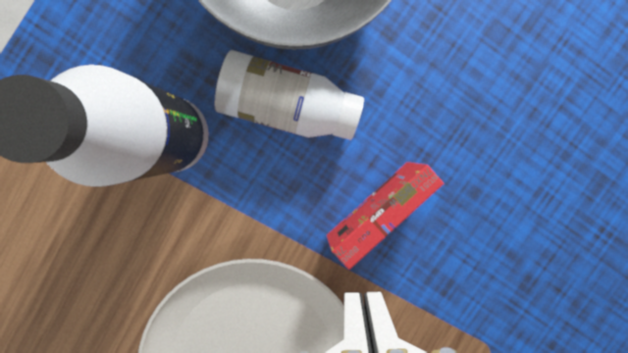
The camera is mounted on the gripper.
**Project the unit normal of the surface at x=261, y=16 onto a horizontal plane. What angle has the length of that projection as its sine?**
40 deg

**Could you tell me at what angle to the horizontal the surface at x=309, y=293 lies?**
20 deg

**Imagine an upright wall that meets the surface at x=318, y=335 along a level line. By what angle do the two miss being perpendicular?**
0 deg

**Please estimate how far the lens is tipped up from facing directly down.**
5 deg

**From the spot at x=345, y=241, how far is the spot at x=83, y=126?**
163 millimeters

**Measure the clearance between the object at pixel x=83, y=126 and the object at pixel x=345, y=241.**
109 millimeters

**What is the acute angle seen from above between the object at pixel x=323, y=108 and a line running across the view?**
15 deg

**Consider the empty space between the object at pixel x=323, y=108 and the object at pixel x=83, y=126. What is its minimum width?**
13 millimeters

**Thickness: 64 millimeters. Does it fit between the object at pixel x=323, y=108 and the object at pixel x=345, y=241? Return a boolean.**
false

